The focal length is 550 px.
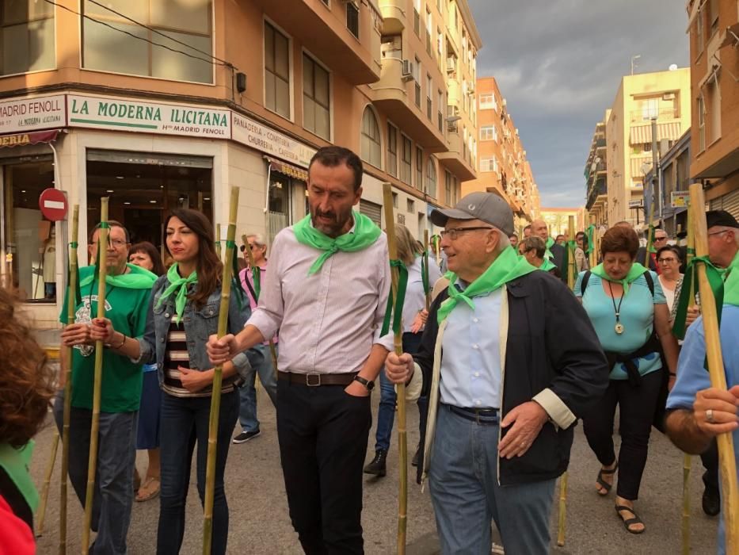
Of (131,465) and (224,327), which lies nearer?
(224,327)

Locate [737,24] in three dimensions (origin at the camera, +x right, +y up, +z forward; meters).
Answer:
(10.36, 7.12, 15.59)

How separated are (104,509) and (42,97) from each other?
11310 mm

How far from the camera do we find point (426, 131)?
88.4ft

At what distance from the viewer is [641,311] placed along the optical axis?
3.96 meters

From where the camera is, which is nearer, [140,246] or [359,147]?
[140,246]

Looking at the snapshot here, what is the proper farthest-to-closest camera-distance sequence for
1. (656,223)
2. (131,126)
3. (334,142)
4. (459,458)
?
1. (656,223)
2. (334,142)
3. (131,126)
4. (459,458)

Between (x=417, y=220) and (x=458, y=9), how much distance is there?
56.3 ft

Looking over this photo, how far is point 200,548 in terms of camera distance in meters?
3.55

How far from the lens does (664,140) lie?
42.3 m

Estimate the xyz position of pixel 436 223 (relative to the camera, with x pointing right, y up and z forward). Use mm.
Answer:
(328, 268, 2732)

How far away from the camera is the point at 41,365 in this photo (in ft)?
4.38

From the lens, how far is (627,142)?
50.8 m

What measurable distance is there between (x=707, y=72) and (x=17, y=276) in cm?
2260

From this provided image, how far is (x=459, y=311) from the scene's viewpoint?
2439mm

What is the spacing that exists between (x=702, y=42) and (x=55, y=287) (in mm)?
23109

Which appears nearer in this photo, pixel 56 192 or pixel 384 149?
pixel 56 192

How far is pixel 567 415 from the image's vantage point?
213 centimetres

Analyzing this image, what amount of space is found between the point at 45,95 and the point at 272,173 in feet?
17.8

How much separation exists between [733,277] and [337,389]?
1.64m

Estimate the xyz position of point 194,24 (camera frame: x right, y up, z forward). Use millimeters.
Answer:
(-4047, 5832, 12812)

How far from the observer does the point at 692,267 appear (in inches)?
92.0

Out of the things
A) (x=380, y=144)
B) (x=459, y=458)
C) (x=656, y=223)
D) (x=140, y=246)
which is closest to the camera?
(x=459, y=458)
